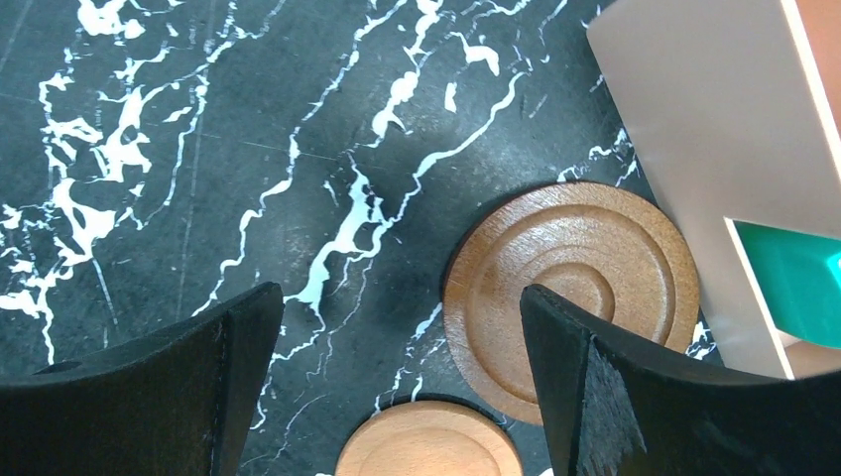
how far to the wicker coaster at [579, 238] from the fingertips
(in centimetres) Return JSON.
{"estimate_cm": 8.2}
